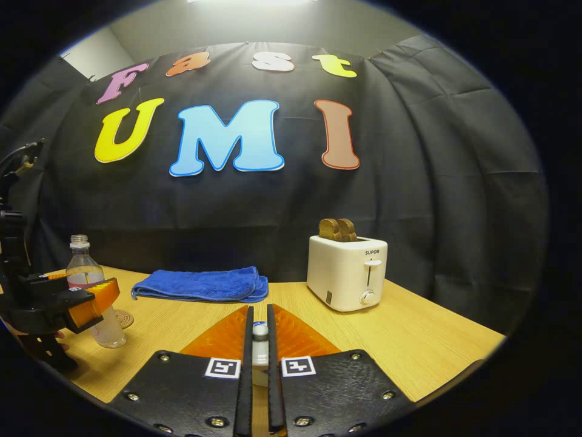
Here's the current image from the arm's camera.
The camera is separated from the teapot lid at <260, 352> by 7.9 cm.
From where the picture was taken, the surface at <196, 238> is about 50.7 cm away.
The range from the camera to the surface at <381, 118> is 63.3 cm.
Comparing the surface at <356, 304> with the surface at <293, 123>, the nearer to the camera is the surface at <356, 304>.
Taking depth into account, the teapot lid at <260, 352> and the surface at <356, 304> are 32.9 cm apart.
